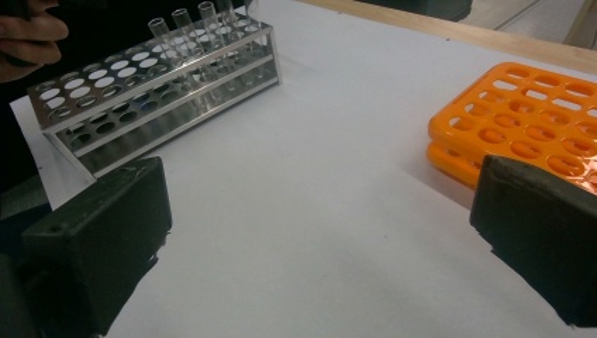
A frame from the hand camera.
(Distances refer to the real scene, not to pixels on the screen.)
Any idea how far pixel [290, 49] is from pixel [531, 127]?
That's roughly 33.3 cm.
Any idea how far pixel [523, 310] is from pixel [100, 200]?
That's roughly 22.3 cm.
Any idea how far pixel [383, 104] is from pixel [292, 272]?
That's roughly 21.0 cm.
Pixel [292, 272] — depth?
Its depth is about 21.6 cm.
